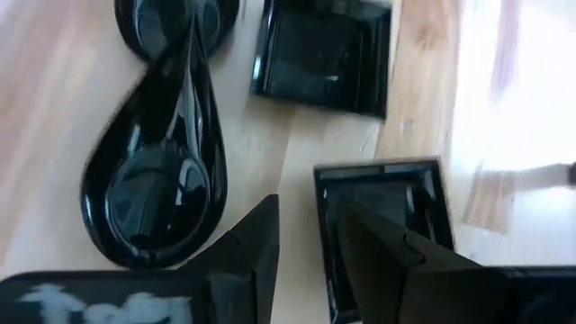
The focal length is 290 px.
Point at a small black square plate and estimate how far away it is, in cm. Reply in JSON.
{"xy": [320, 62], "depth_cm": 13.7}
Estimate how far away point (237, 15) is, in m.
0.128
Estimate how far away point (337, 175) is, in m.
0.123
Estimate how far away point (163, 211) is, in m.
0.105
